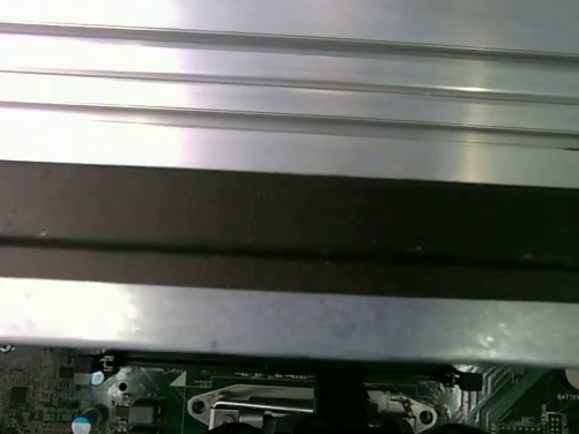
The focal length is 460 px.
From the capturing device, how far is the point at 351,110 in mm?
228

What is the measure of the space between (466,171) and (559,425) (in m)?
0.12

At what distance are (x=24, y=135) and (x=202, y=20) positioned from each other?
104 mm

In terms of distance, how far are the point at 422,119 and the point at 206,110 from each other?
10.8cm

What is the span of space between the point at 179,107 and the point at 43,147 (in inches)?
2.74

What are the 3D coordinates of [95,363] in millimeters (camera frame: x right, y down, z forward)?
(-75, 57, 180)

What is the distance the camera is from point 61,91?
22.9cm

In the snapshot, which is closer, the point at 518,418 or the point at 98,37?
the point at 518,418

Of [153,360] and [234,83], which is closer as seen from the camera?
[153,360]

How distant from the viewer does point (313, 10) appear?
22.8 centimetres

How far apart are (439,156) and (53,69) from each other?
0.647 ft

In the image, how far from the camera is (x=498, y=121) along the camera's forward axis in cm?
22.6

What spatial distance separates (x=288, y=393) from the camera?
0.19 m

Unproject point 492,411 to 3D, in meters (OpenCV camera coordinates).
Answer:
(0.085, 0.082, 0.188)

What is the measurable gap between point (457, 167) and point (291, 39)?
0.343ft

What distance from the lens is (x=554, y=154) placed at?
22.7 centimetres

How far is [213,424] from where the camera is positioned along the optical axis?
0.19 metres

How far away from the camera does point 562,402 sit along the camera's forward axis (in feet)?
0.62

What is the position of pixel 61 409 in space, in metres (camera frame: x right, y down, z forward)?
(-0.094, 0.079, 0.192)

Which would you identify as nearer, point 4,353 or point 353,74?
point 4,353

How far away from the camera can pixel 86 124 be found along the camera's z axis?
230 millimetres
